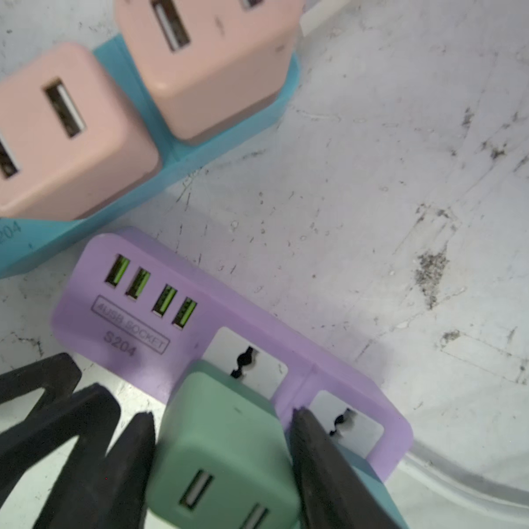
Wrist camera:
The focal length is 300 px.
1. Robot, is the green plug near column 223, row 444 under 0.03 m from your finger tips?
yes
